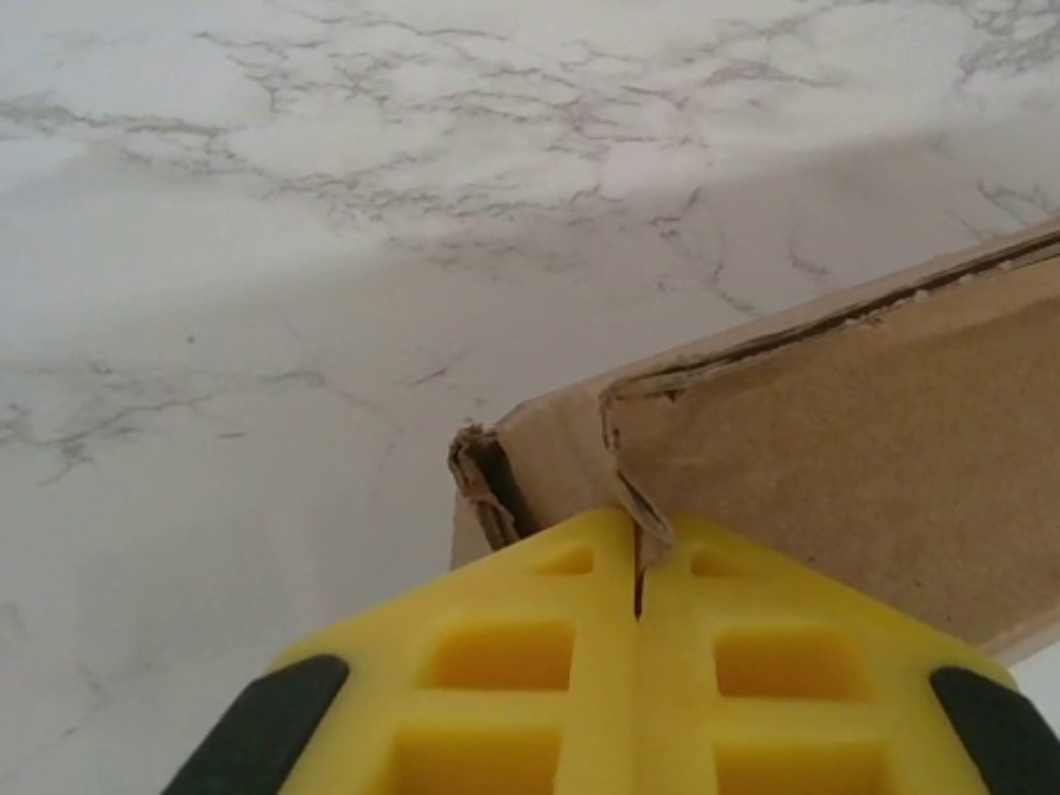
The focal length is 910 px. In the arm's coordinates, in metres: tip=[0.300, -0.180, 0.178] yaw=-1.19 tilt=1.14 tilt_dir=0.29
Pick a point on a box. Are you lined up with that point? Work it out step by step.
Box: pixel (1003, 433)
Going straight down, the gripper lands at: (516, 776)
Gap right in the picture: about 0.050 m
Gap up in the picture: about 0.022 m
Picture right, in the arm's axes = (cos(yaw), sin(yaw)) = (cos(-1.19), sin(-1.19)) = (0.372, -0.928)
Picture up, in the arm's axes = (-sin(yaw), cos(yaw)) = (0.928, 0.372)
Move = gap right * picture right + gap up * picture up = 0.050 * (0.372, -0.928) + 0.022 * (0.928, 0.372) = (0.039, -0.038) m
Goal = tip + move = (0.300, -0.180) + (0.039, -0.038) = (0.339, -0.218) m
Distance to move = sqrt(0.039^2 + (-0.038)^2) = 0.054 m
Lined up (within 0.02 m)? 0.054 >= 0.02, so no
